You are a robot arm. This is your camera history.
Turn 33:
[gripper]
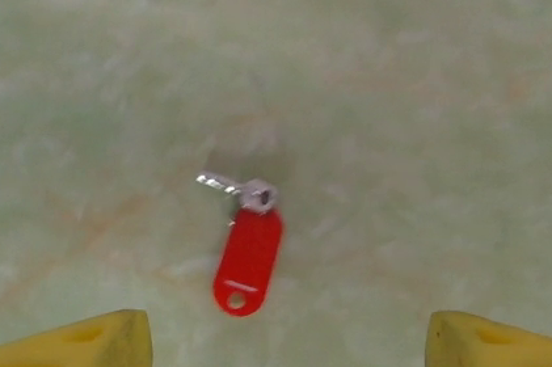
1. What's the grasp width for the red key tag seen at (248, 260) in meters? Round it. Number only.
0.02
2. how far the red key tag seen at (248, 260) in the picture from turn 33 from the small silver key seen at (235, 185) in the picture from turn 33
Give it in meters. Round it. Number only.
0.03
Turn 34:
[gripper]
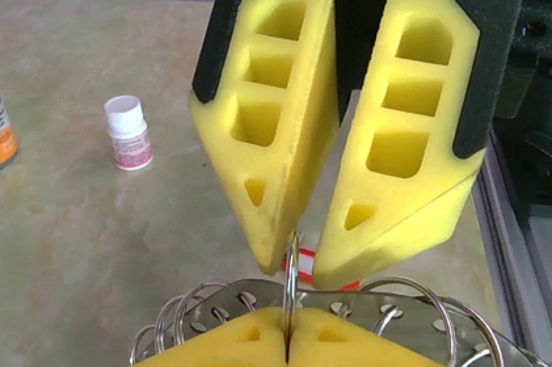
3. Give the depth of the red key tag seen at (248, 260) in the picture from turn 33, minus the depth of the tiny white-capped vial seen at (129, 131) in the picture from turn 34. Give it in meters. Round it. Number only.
-0.16
